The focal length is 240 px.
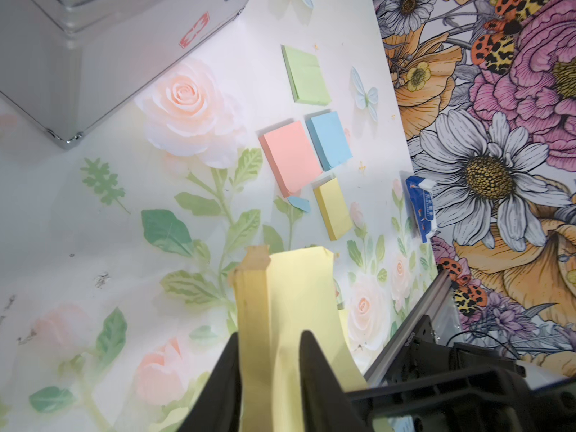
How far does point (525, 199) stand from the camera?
57.0cm

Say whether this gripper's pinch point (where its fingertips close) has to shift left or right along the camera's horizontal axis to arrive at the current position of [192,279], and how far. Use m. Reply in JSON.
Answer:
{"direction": "left", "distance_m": 0.081}

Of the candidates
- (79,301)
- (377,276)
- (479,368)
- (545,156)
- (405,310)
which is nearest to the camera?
(479,368)

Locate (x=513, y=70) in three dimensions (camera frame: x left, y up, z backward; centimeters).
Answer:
(-47.7, 29.0, -53.4)

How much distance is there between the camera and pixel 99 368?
164 mm

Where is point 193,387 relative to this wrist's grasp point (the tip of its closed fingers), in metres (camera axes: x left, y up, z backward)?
(0.075, -0.088, -0.109)

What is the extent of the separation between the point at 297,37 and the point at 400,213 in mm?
385

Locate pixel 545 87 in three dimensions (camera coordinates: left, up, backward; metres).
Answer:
(-0.516, 0.243, -0.511)

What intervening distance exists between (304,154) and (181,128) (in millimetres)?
167

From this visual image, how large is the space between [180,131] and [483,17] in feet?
2.308

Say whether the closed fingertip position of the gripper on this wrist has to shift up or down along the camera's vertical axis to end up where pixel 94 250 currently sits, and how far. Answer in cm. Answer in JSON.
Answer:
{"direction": "up", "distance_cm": 2.4}

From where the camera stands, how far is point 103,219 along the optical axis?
17.6cm

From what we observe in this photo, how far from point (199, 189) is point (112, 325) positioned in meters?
0.124

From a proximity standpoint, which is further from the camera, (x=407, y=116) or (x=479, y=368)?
(x=407, y=116)

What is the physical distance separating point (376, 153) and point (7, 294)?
53.5 centimetres

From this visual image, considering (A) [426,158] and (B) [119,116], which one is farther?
(A) [426,158]

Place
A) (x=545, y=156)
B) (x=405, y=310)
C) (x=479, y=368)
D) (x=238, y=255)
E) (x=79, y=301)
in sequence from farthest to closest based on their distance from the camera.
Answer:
(x=545, y=156) → (x=405, y=310) → (x=238, y=255) → (x=79, y=301) → (x=479, y=368)

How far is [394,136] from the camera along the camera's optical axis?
1.918 feet

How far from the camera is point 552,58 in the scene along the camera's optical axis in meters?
0.496

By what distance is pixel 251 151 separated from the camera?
11.15 inches

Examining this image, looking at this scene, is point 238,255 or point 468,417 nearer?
point 468,417

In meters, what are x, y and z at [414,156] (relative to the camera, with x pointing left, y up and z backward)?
(-0.354, 0.159, -0.702)

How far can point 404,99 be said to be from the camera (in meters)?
0.686

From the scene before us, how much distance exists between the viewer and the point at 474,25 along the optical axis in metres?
0.558

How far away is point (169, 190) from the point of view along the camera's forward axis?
21.2cm

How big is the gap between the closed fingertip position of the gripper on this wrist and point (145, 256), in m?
0.148

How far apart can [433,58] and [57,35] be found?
2.520 ft
